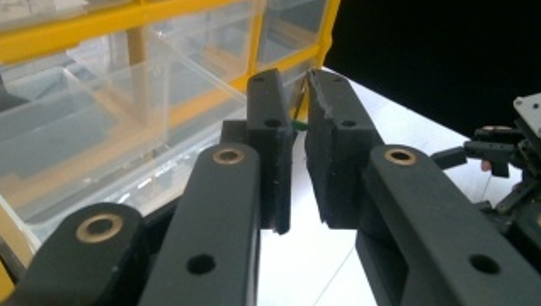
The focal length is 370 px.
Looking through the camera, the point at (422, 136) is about 55 cm away.
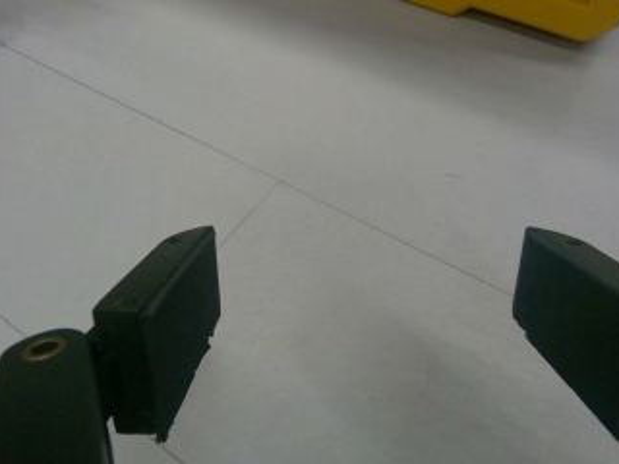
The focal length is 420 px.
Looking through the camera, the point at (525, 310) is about 9 cm away.
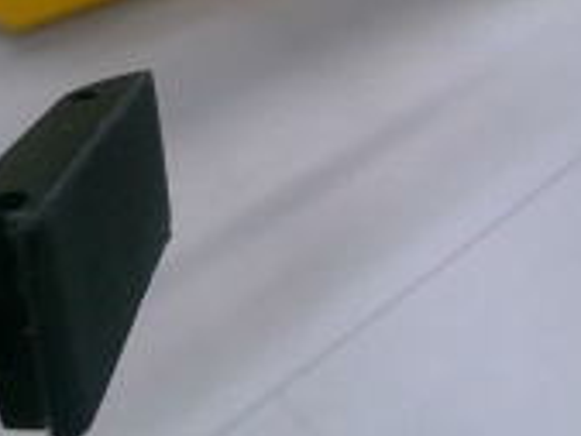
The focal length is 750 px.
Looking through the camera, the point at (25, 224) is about 8 cm away.
